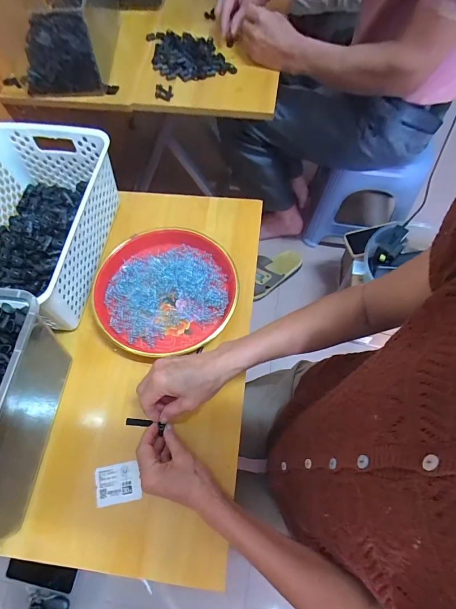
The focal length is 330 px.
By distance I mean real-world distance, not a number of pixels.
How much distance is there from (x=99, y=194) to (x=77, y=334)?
219 mm

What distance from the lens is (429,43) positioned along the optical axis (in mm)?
638

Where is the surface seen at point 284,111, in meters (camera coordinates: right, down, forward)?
(0.126, -0.422, 0.858)

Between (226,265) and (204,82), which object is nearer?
(226,265)

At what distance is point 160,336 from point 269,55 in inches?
26.20

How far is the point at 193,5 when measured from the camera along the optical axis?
0.970 metres

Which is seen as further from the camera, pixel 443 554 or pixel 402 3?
pixel 402 3

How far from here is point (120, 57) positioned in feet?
3.706

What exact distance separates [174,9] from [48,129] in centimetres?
65.1

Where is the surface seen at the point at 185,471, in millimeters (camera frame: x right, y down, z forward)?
(-51, 200, 347)

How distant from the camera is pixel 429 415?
0.221 meters

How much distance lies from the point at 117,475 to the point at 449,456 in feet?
1.226

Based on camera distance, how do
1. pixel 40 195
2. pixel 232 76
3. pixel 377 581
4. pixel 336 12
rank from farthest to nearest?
pixel 336 12 > pixel 232 76 > pixel 40 195 > pixel 377 581

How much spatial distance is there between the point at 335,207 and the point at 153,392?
36.39 inches

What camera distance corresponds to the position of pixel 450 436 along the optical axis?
20.2cm

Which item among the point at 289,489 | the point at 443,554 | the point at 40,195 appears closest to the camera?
the point at 443,554

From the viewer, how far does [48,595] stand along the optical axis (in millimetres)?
614

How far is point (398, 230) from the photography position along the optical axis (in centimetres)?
92.8

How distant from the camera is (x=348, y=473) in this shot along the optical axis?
28.5 centimetres

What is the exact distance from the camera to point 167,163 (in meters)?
1.104

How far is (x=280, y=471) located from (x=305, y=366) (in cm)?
18.9

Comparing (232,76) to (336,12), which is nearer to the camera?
(232,76)

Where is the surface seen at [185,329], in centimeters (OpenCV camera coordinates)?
(-6.7, 4.8, 49.6)
